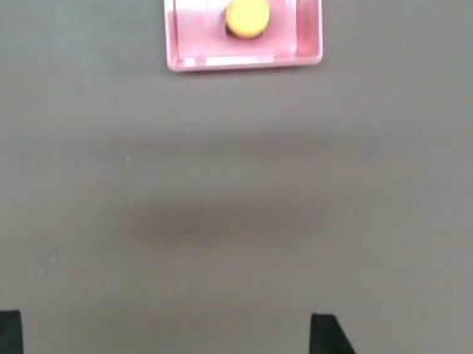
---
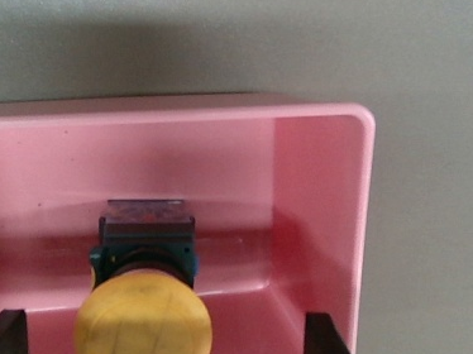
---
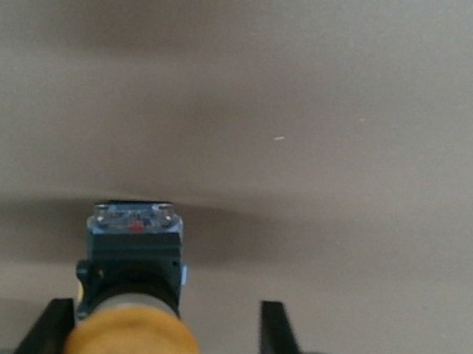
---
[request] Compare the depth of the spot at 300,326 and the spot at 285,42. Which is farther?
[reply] spot at 300,326
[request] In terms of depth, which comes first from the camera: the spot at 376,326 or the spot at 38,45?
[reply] spot at 38,45
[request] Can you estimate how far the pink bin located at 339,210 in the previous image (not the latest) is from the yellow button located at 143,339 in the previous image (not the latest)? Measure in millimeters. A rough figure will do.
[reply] 75
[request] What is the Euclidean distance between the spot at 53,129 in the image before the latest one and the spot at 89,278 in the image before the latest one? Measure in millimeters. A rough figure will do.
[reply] 68
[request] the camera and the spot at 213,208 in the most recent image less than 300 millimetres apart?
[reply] Yes.
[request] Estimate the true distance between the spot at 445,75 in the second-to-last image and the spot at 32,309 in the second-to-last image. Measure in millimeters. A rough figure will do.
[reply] 211
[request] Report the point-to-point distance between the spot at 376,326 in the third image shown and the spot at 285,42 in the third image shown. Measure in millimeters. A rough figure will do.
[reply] 142
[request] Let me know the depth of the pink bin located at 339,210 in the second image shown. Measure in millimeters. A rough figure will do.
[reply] 166
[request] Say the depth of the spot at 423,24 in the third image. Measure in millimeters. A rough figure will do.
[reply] 182
